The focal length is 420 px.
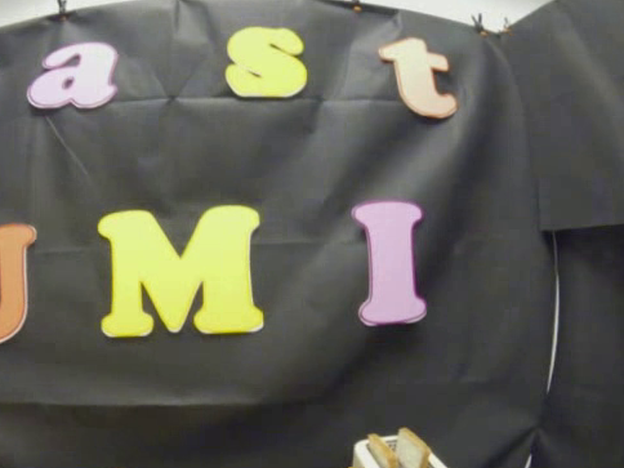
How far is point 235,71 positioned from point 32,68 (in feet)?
1.730

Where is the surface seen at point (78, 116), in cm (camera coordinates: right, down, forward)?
(-53.7, -35.7, 86.4)

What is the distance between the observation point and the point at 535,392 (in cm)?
91.0

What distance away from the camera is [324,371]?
0.848m

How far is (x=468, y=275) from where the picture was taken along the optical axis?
0.965m

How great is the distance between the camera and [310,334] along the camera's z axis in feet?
2.836

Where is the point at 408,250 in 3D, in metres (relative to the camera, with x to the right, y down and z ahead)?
(0.224, 0.037, 0.951)

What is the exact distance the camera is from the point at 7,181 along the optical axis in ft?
2.542

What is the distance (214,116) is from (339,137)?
0.988ft

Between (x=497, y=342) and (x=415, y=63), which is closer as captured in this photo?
(x=497, y=342)

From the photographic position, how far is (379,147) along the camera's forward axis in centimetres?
101.5

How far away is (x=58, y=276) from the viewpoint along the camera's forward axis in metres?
0.778

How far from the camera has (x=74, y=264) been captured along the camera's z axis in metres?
0.793

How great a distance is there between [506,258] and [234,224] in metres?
0.681

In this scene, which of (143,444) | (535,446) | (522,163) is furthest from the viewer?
(522,163)

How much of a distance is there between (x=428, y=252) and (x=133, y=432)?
2.683 feet

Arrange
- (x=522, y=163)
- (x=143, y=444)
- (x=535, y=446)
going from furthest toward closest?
(x=522, y=163)
(x=535, y=446)
(x=143, y=444)

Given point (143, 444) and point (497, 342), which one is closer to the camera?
point (143, 444)

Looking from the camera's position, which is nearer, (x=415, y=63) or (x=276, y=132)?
(x=276, y=132)

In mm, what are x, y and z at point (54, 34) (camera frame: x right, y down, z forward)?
(-635, -683, 859)

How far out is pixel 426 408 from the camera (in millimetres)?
868

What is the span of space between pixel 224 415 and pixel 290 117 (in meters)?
0.798

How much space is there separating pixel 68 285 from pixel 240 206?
16.87 inches
